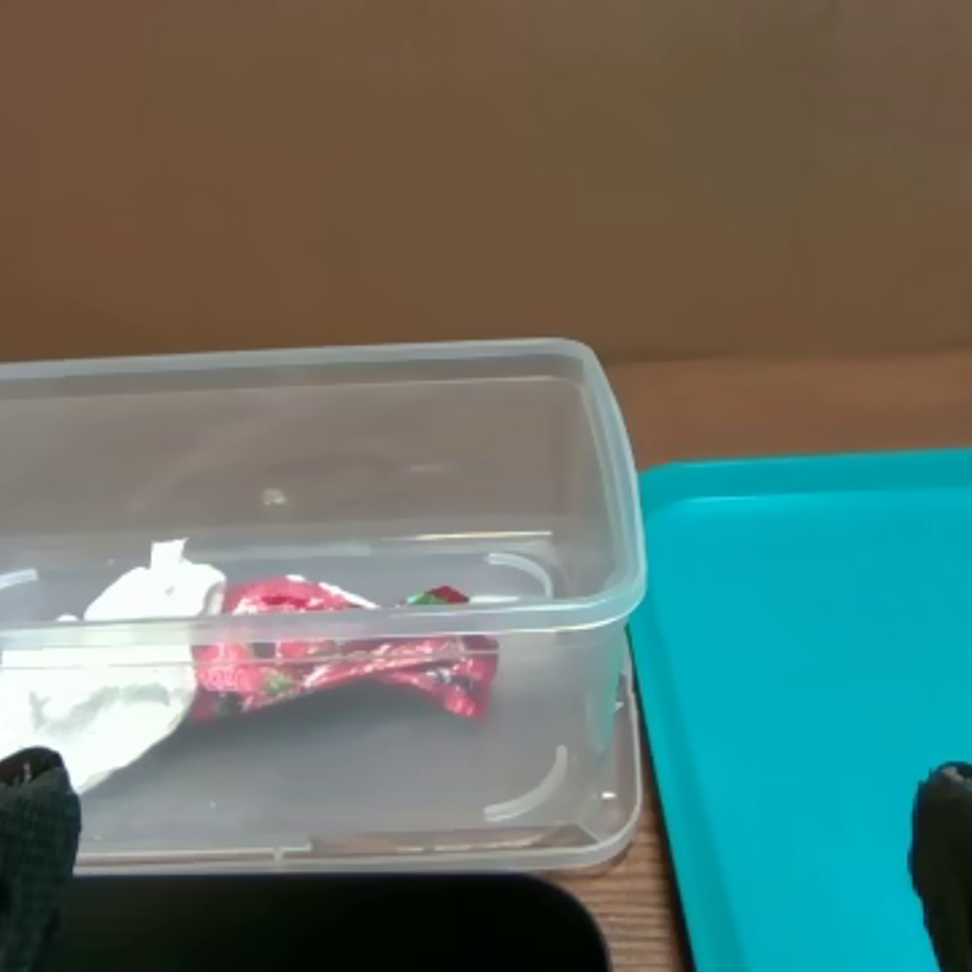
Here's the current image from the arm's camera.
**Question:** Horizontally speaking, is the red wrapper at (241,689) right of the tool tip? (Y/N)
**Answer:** N

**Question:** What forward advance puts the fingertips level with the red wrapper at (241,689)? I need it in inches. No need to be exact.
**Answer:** approx. 7 inches

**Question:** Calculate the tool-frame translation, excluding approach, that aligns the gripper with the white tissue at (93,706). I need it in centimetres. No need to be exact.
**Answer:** left 14 centimetres / down 13 centimetres

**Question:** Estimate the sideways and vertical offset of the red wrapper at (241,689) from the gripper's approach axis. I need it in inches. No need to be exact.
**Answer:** left 4 inches / down 5 inches

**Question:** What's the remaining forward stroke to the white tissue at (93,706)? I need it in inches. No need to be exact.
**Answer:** approx. 6 inches

